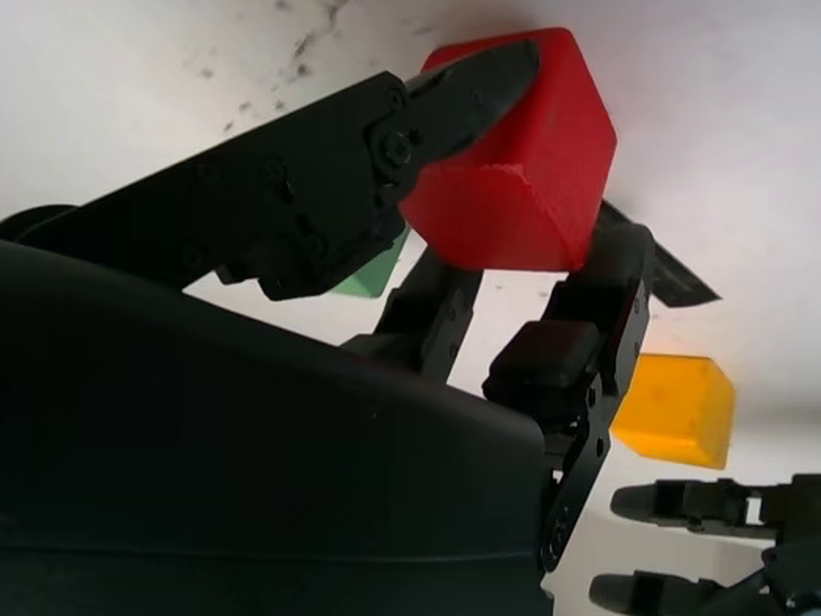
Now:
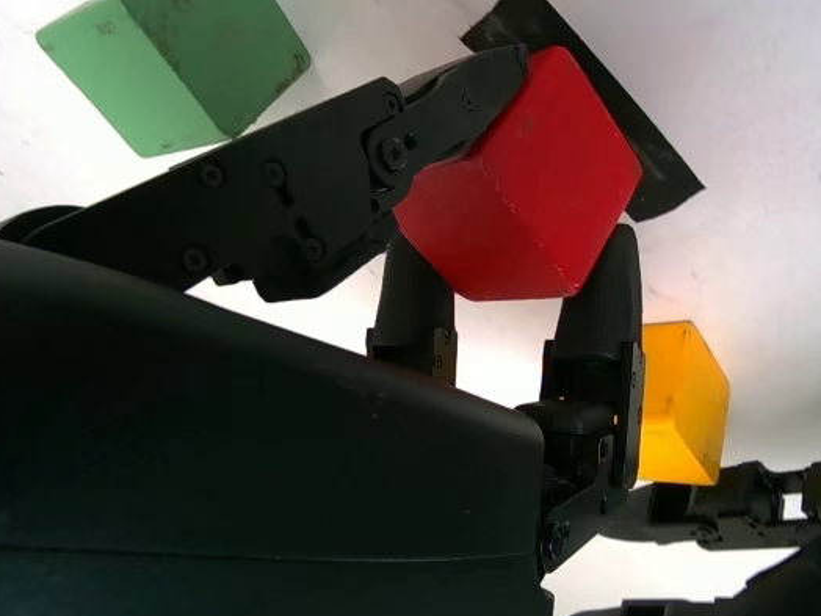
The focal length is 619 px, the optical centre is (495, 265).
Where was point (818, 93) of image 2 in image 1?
[801, 267]
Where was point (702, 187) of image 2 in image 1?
[719, 297]
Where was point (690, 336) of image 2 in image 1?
[708, 368]
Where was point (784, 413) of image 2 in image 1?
[777, 406]
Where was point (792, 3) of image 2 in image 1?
[783, 228]
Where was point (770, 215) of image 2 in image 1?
[767, 315]
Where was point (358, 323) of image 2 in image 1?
hidden
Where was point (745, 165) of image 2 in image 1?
[749, 291]
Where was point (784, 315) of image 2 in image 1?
[777, 361]
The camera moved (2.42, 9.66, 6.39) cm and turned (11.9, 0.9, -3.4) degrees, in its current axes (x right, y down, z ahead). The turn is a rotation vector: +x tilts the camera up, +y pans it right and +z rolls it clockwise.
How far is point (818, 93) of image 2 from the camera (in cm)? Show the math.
Match in image 1: (801, 267)
Lens distortion: small
With the camera's turn undone = (801, 267) rotated by (-11.9, -0.9, 3.4) degrees = (792, 415)
Shift in y = 415 - 93 = 322 px
Pixels from centre = 415 - 265 = 150 px
Depth = (focal length * move down - pixels from centre * move ahead) / shift = (619 * 9.66 - 150 * 6.39) / 322 = (5979.54 - 958.5) / 322 = 5021.04 / 322 = 15.6 cm
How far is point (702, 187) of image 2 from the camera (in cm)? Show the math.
Match in image 1: (719, 297)
Lens distortion: small
With the camera's turn undone = (719, 297) rotated by (-11.9, -0.9, 3.4) degrees = (709, 442)
Shift in y = 442 - 187 = 255 px
Pixels from centre = 442 - 265 = 177 px
Depth = (focal length * move down - pixels from centre * move ahead) / shift = (619 * 9.66 - 177 * 6.39) / 255 = (5979.54 - 1131.03) / 255 = 4848.51 / 255 = 19.0 cm
